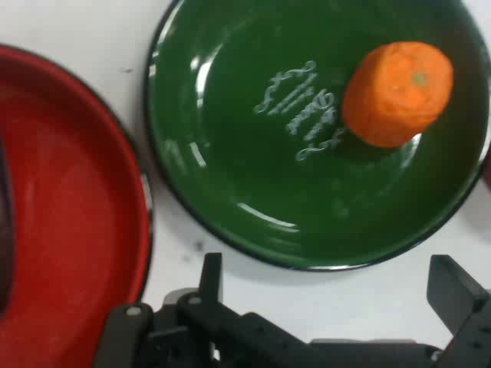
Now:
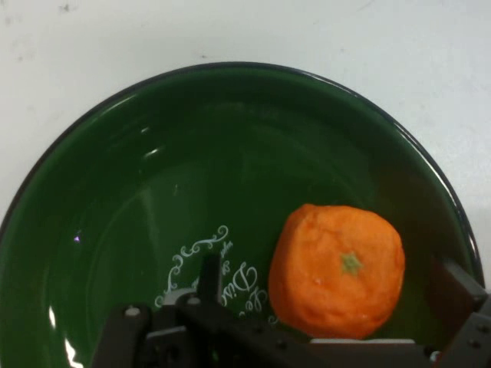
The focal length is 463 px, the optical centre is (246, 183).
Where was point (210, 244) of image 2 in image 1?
[300, 72]
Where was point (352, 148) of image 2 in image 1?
[417, 12]
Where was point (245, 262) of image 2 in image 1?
[325, 89]
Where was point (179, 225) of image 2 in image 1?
[277, 55]
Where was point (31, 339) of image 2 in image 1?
[172, 115]
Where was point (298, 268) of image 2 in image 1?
[383, 77]
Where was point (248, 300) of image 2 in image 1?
[324, 116]
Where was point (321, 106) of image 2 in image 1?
out of view
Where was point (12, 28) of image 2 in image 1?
out of view
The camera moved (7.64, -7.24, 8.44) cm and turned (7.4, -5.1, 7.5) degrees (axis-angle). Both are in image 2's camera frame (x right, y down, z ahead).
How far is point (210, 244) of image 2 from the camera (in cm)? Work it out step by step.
Match in image 1: (300, 72)
Lens distortion: small
With the camera's turn undone = (300, 72) rotated by (-7.4, 5.1, -7.5) degrees = (329, 124)
Disparity in y = 124 - 244 = -120 px
Pixels from centre = 124 - 183 = -59 px
Depth = (focal length * move down - pixels from centre * move ahead) / disparity = (463 * (-7.24) - (-59) * 8.44) / (-120) = (-3352.12 - (-497.96)) / (-120) = -2854.16 / (-120) = 23.8 cm
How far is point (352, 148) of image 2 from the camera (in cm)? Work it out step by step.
Match in image 1: (417, 12)
Lens distortion: small
With the camera's turn undone = (417, 12) rotated by (-7.4, 5.1, -7.5) degrees = (437, 49)
Disparity in y = 49 - 148 = -99 px
Pixels from centre = 49 - 183 = -134 px
Depth = (focal length * move down - pixels from centre * move ahead) / disparity = (463 * (-7.24) - (-134) * 8.44) / (-99) = (-3352.12 - (-1130.96)) / (-99) = -2221.16 / (-99) = 22.4 cm
